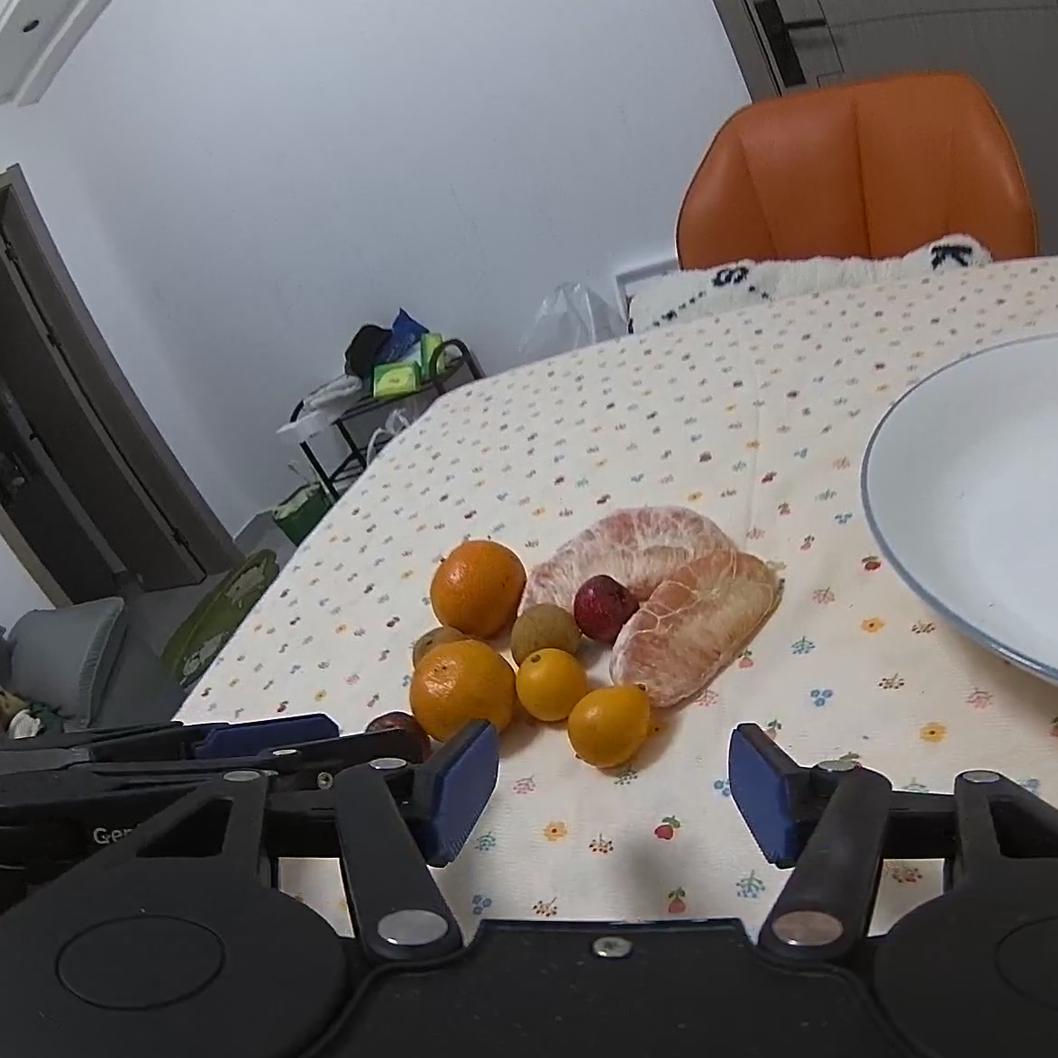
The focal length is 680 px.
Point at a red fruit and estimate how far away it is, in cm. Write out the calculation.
Pixel: (604, 606)
Edges: (583, 633), (619, 583)
Size in pixels = sqrt((619 - 583)^2 + (633 - 583)^2) = 62 px
Real size ≈ 2.3 cm
Distance from the camera = focal length * real size / size in pixels = 680 * 2.3 / 62 = 25.2 cm
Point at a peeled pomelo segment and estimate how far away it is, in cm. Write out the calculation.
Pixel: (699, 618)
Edges: (654, 591), (731, 659)
Size in pixels = sqrt((731 - 654)^2 + (659 - 591)^2) = 103 px
Real size ≈ 3.6 cm
Distance from the camera = focal length * real size / size in pixels = 680 * 3.6 / 103 = 23.8 cm
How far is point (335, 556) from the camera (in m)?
0.426
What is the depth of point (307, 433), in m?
1.973
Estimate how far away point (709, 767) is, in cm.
20.1
